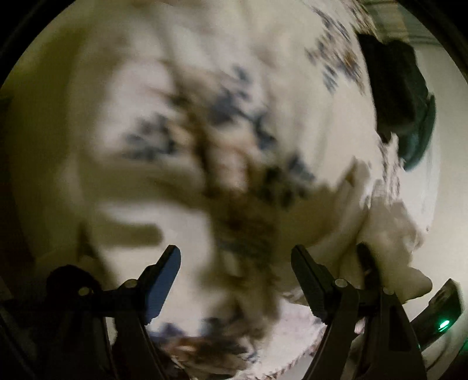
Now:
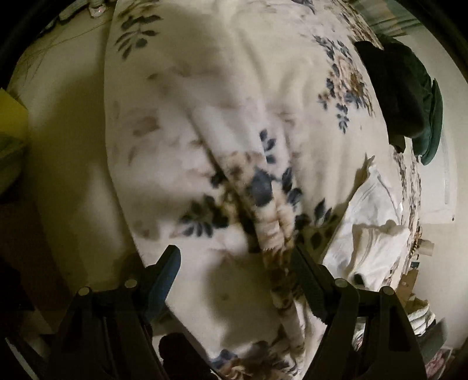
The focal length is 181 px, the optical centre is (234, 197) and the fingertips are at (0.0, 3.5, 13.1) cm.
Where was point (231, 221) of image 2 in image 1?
[187, 152]
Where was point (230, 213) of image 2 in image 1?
[188, 142]
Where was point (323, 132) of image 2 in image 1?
[307, 83]
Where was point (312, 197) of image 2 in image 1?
[287, 147]
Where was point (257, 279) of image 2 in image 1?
[209, 230]
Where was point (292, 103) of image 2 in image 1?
[277, 49]
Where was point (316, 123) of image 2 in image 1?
[300, 73]
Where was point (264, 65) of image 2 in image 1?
[255, 13]
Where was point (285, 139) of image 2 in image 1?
[264, 81]
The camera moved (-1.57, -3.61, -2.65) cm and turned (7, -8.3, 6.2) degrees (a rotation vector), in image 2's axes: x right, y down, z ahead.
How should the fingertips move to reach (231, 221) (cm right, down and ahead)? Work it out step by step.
In image 1: (187, 152)
Lens distortion: small
With the camera's turn undone = (187, 152) rotated by (-7, 8.3, -6.2) degrees = (212, 179)
Shift in y = 179 − 221 = -42 px
Pixels from centre = 179 − 197 = -18 px
Depth = (focal length × move down − pixels from centre × move ahead) / shift = (181 × (-3.61) − (-18) × (-2.65)) / (-42) = (-653.41 − 47.7) / (-42) = -701.11 / (-42) = 16.7 cm
Right of the camera = (x − centre x) × depth / focal length = (231 − 234) × 16.7 / 181 = -0.3 cm
Down from the camera = (y − centre y) × depth / focal length = (221 − 197) × 16.7 / 181 = 2.2 cm
From the fingertips = (right, down, depth) − fingertips = (-0.3, 2.2, 16.7) − (0.0, 3.5, 13.1) = (-0.3, -1.3, 3.6) cm
Between the fingers? no
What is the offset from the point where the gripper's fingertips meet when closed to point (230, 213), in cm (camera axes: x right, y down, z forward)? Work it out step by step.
In image 1: (188, 142)
Lens distortion: small
With the camera's turn undone = (188, 142) rotated by (-7, 8.3, -6.2) degrees = (212, 170)
Shift in y = 170 − 213 = -43 px
Pixels from centre = 170 − 197 = -27 px
Depth = (focal length × move down − pixels from centre × move ahead) / shift = (181 × (-3.61) − (-27) × (-2.65)) / (-43) = (-653.41 − 71.55) / (-43) = -724.96 / (-43) = 16.9 cm
Right of the camera = (x − centre x) × depth / focal length = (230 − 234) × 16.9 / 181 = -0.4 cm
Down from the camera = (y − centre y) × depth / focal length = (213 − 197) × 16.9 / 181 = 1.5 cm
From the fingertips = (right, down, depth) − fingertips = (-0.4, 1.5, 16.9) − (0.0, 3.5, 13.1) = (-0.4, -2.0, 3.8) cm
Between the fingers? no
